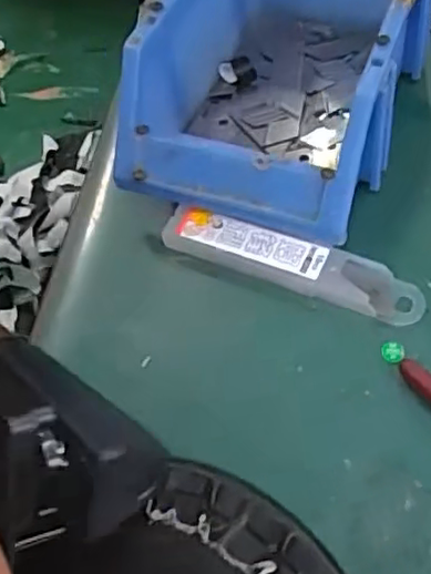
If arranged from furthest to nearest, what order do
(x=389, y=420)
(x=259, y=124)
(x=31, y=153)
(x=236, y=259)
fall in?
1. (x=31, y=153)
2. (x=259, y=124)
3. (x=236, y=259)
4. (x=389, y=420)

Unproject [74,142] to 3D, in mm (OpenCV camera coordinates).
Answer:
(-286, -296, 1439)

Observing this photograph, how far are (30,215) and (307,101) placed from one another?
38.81 inches

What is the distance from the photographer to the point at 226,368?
31.4 cm

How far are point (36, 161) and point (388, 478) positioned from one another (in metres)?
1.282

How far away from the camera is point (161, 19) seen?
0.339 m

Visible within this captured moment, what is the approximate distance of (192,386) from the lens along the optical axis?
1.022ft

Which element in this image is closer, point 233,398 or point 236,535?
point 236,535

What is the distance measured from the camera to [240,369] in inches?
12.29

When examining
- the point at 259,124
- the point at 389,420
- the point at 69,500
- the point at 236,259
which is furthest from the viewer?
the point at 259,124

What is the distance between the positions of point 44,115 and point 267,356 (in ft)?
4.181

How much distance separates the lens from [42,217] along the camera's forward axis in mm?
1270

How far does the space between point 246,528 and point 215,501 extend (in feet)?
0.043

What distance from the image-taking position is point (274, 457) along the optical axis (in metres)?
0.287

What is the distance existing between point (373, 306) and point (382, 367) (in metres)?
0.029

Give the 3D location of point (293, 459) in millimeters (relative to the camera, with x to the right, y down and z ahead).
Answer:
(32, 70, 286)

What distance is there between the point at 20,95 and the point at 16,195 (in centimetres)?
26.3

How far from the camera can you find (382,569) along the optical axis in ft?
0.850

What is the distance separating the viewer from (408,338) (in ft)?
1.012

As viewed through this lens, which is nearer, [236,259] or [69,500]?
[69,500]

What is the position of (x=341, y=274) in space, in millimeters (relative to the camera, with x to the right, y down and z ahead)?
(59, -6, 320)

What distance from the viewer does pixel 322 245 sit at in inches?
12.63

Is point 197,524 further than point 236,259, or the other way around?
point 236,259
